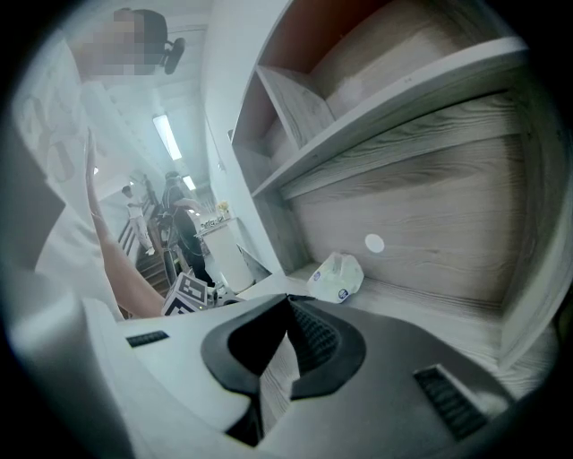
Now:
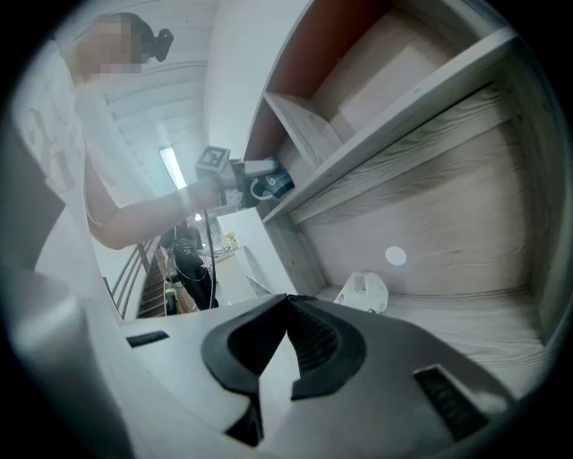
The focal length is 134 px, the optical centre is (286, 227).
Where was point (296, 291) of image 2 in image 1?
[280, 265]
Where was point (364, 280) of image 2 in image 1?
[342, 261]
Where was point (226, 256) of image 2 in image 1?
[219, 227]
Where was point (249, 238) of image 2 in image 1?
[240, 210]
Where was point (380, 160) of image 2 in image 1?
[370, 147]
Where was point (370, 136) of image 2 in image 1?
[352, 122]
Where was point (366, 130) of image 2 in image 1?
[349, 115]
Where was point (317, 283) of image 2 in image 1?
[301, 259]
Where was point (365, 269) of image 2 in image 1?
[345, 251]
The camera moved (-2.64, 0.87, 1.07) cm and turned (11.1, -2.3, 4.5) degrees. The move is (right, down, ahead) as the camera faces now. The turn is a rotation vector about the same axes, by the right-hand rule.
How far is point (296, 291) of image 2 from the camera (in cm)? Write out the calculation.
Match in image 1: (280, 265)
Lens distortion: small
Corrected for the turn = (280, 265) rotated by (-11.1, 2.3, -4.5) degrees = (289, 295)
Disparity in x = 289 - 296 = -7 px, too small to triangulate
Estimated depth ≈ 47.1 cm
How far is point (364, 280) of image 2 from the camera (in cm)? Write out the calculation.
Match in image 1: (342, 261)
Lens distortion: too large to triangulate
Estimated depth ≈ 29.6 cm
